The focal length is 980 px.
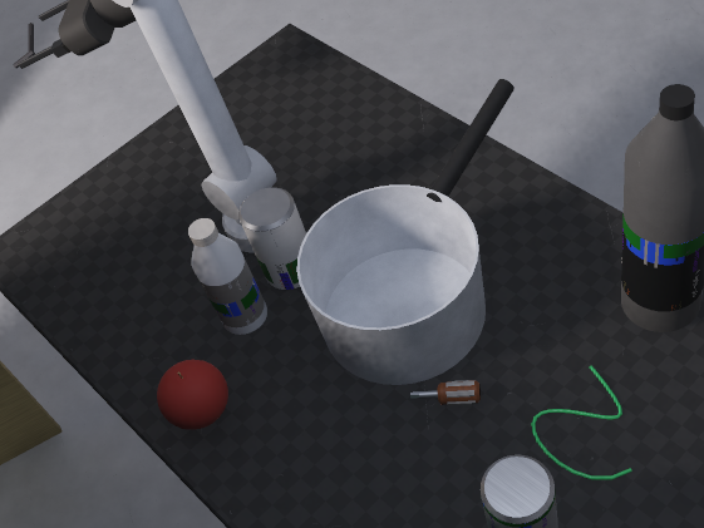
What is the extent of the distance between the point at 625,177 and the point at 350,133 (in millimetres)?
511

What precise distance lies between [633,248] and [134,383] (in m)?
0.59

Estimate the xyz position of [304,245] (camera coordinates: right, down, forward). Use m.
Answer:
(-0.053, -0.021, 1.095)

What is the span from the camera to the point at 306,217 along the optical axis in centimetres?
127.6

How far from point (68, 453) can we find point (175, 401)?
3.023ft

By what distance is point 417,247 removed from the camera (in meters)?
1.20

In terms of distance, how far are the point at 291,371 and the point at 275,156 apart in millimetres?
355

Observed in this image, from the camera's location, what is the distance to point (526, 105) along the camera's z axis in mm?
2215

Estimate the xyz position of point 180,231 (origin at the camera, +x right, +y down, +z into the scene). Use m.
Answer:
(-0.226, -0.043, 1.306)

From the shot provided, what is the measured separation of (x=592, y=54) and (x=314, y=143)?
3.780ft

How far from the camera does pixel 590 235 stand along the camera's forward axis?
45.92 inches

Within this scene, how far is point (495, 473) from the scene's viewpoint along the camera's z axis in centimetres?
87.3

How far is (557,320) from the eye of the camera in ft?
3.62

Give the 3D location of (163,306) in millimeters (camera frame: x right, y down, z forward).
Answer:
(-233, 53, 1232)

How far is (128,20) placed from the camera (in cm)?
125.4

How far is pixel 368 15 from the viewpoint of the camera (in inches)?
99.49

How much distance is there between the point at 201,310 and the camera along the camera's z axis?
1216 millimetres

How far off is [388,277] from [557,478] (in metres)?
0.33
